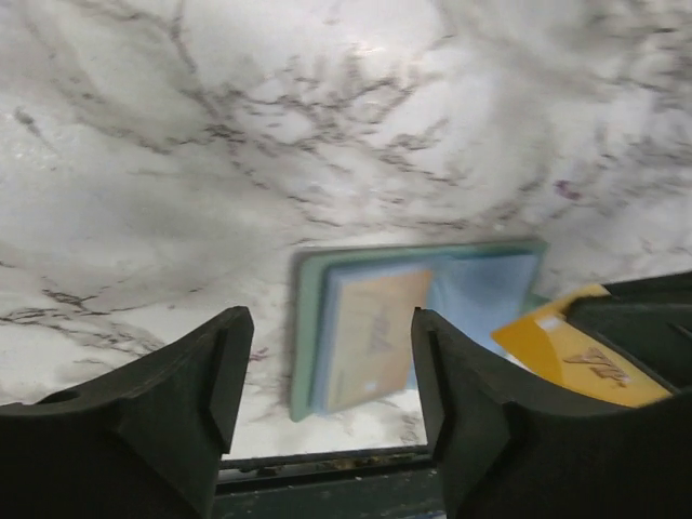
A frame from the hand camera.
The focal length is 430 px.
How do the point at (545, 39) and the point at (146, 388) compare, which is closer to the camera? point at (146, 388)
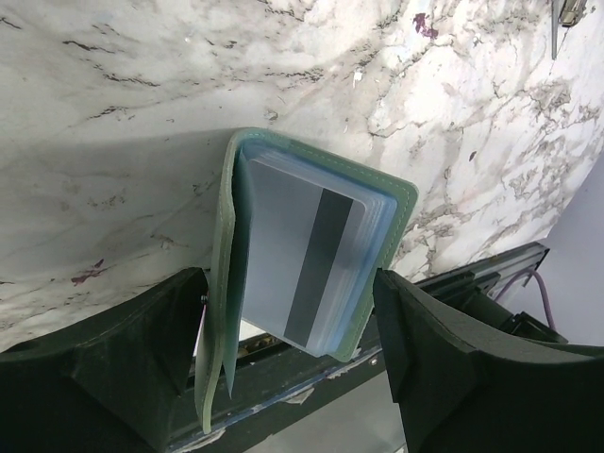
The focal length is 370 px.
How do the point at (455, 149) and the point at (193, 252) compare, which is closer to the camera? point at (193, 252)
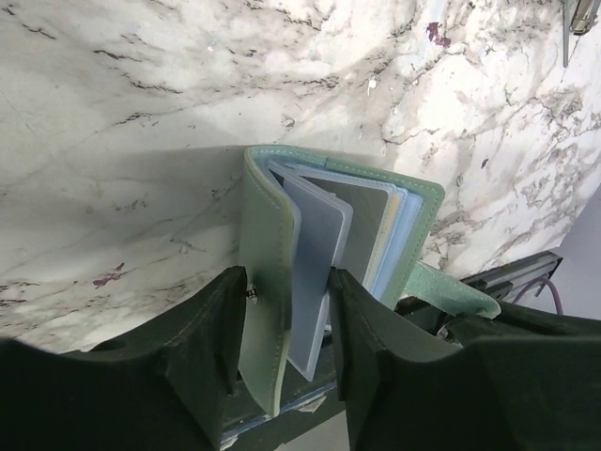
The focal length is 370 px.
How do the point at (510, 279) and the point at (245, 360) compare, which is closer to the camera? point at (245, 360)
